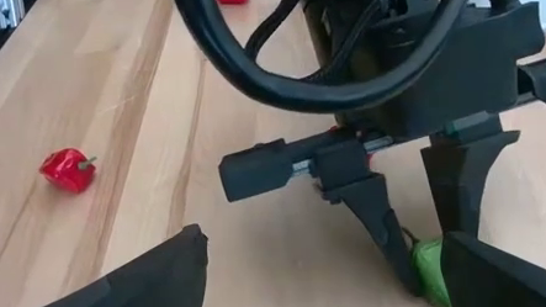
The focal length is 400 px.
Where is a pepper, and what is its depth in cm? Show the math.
Location: (67, 169)
Opposite edges: (59, 188), (77, 150)
Span in pixels = sqrt((77 - 59)^2 + (188 - 150)^2) = 42 px
Actual span ≈ 2.8 cm
Depth = focal length * actual span / span in pixels = 400 * 2.8 / 42 = 26.7 cm
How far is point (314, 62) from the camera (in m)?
0.353
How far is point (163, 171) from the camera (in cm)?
28.9
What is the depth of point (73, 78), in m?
0.376
